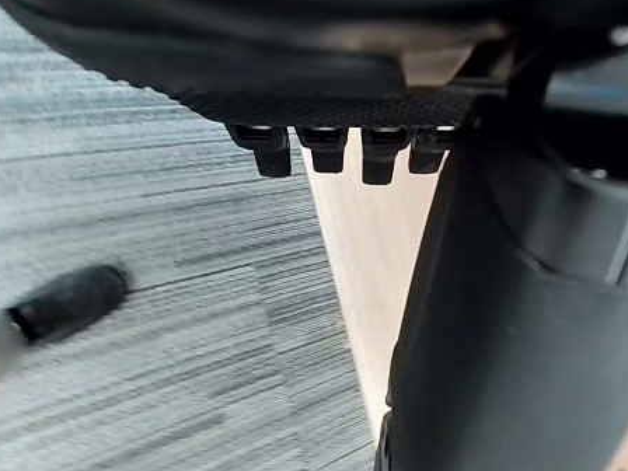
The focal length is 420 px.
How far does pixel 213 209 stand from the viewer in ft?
2.09

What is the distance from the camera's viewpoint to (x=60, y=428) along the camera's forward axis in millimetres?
546

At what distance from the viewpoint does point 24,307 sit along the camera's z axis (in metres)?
0.52

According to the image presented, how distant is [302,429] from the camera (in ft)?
2.12

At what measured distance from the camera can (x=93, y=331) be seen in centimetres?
56.9

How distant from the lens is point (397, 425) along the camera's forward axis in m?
0.07

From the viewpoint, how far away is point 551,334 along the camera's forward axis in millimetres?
48

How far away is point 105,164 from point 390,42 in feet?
2.02

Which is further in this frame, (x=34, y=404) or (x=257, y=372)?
(x=257, y=372)

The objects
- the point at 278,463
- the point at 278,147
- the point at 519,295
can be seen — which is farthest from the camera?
the point at 278,463

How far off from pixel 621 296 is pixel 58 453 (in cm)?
65.5

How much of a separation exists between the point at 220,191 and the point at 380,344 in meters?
0.34

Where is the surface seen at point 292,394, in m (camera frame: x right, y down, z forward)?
(-0.032, 0.243, 0.647)

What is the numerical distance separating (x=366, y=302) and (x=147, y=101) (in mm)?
426

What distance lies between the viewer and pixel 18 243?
553 millimetres

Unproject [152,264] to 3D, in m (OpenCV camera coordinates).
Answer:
(-0.217, 0.039, 0.600)

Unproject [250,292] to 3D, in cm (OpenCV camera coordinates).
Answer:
(-9.3, 8.4, 64.1)

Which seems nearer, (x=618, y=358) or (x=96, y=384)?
(x=618, y=358)

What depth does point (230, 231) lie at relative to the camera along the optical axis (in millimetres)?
641

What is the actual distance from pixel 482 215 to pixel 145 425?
0.63m

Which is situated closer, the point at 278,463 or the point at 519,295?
the point at 519,295

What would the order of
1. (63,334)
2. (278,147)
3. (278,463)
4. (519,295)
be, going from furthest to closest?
(278,463), (63,334), (278,147), (519,295)

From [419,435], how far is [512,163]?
42mm
